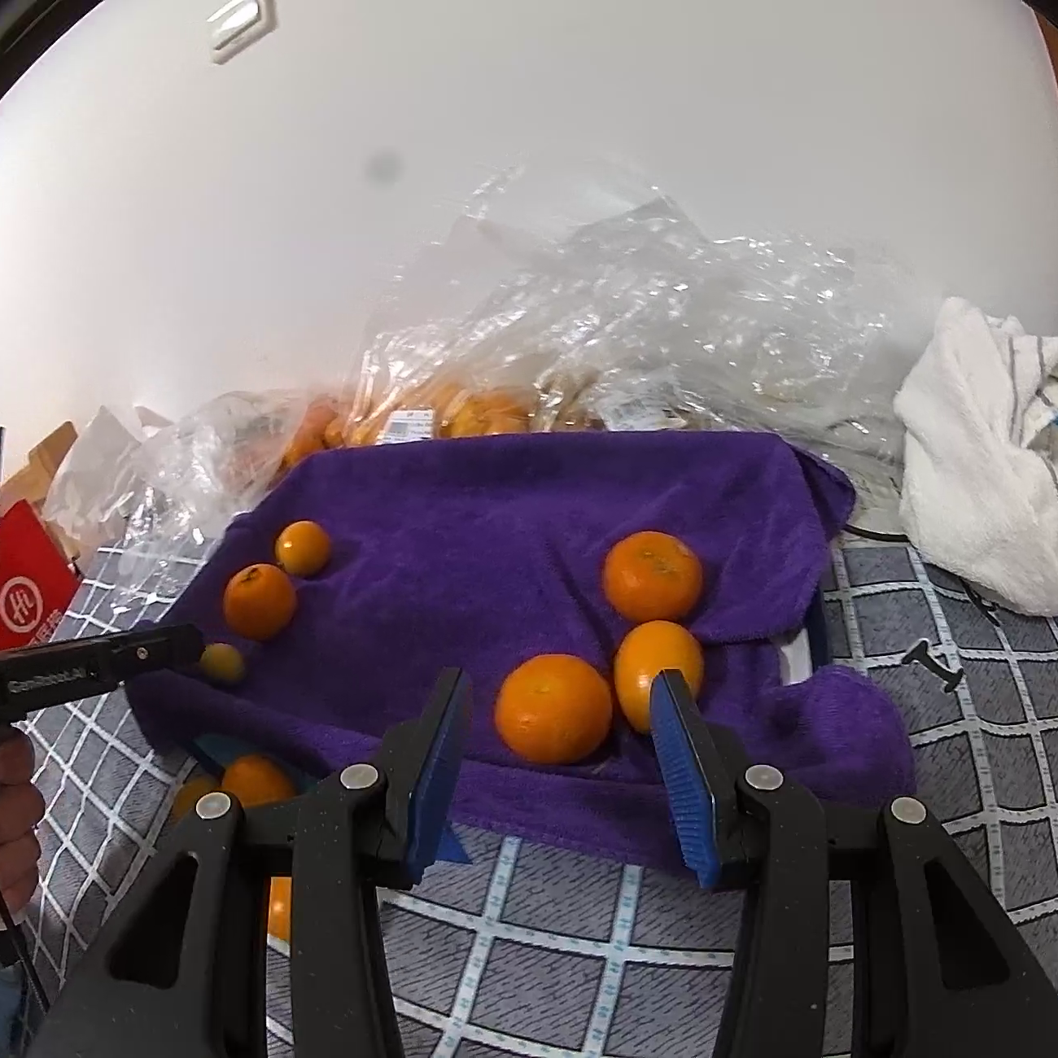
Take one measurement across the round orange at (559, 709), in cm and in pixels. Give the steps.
True size ≈ 4.0 cm
Edge pixels: (495, 709), (611, 709)
Size in the image = 611 − 495 = 116 px
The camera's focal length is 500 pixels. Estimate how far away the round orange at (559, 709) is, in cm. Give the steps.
Depth = focal length × true size / size in the image = 500 × 4.0 / 116 = 17.2 cm
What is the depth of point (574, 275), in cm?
34.4
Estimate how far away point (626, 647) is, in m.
0.176
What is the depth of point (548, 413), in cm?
33.6
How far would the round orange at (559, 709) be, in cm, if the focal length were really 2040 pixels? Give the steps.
Depth = focal length × true size / size in the image = 2040 × 4.0 / 116 = 70.3 cm
